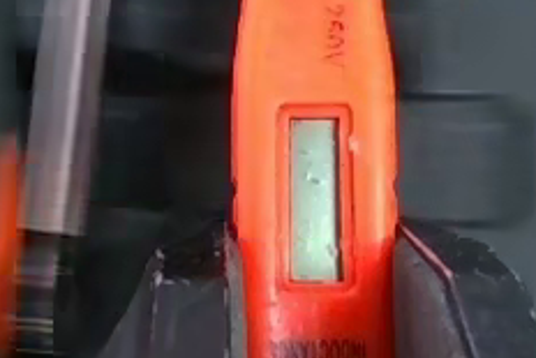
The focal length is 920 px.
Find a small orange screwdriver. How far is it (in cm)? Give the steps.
Location: (310, 176)
Edge pixels: (234, 151), (396, 149)
Span in the image = √((396 − 234)² + (151 − 149)²) = 162 px
Physical span ≈ 1.7 cm
Distance from the camera = focal length × physical span / span in the image = 920 × 1.7 / 162 = 9.7 cm
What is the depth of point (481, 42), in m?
0.124
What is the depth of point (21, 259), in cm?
11.4
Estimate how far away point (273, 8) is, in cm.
10.0
